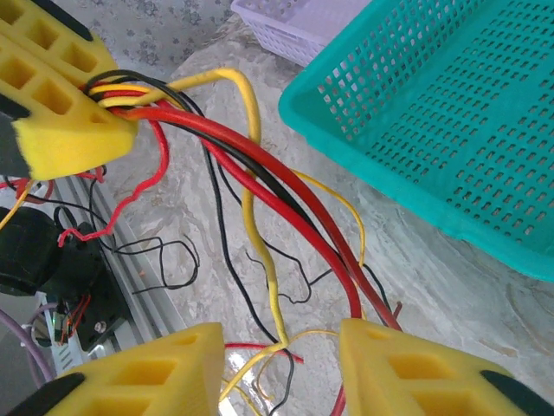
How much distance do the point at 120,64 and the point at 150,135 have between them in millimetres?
178

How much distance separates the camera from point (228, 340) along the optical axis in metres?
0.338

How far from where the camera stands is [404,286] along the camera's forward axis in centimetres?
29.3

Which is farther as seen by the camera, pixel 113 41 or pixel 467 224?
pixel 113 41

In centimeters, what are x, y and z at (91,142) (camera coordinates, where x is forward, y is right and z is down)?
(12.2, -6.8, -2.4)

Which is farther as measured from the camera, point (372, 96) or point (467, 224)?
point (372, 96)

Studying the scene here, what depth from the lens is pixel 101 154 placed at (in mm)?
131

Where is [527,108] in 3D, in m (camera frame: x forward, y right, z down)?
(0.314, 0.234, -0.094)

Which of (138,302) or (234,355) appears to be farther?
(138,302)

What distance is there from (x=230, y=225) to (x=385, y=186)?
0.728 ft

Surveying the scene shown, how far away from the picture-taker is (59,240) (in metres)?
0.398

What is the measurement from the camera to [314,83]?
0.314 meters

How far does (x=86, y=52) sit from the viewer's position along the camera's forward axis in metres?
0.126

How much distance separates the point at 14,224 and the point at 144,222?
0.150 meters

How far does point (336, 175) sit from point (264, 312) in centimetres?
16.4

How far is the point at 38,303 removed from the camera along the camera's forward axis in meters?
0.487

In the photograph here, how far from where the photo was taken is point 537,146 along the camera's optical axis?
0.972 feet
